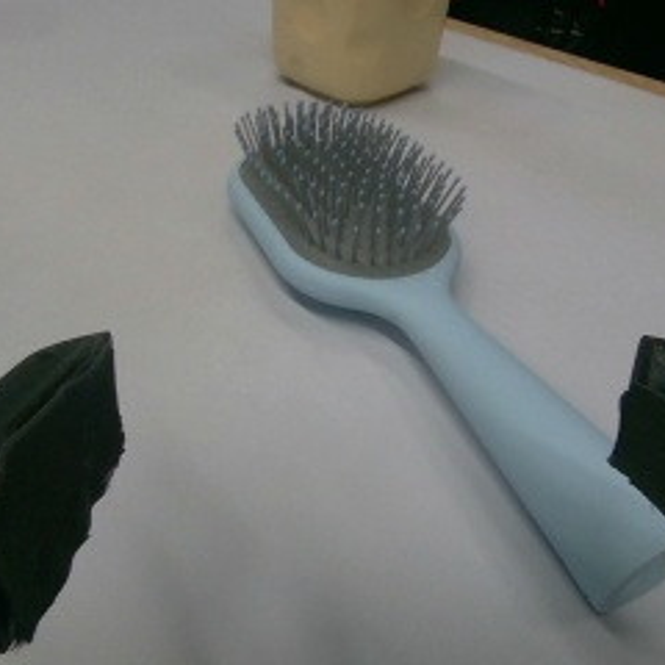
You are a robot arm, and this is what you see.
- Seen through the back of a slide of this image, which side holds the handle, right or left? Return JSON.
- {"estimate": "left"}
- Suppose a half-photo thumbnail must include the handle. Which half, left or right, should it show? Return JSON.
- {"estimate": "right"}
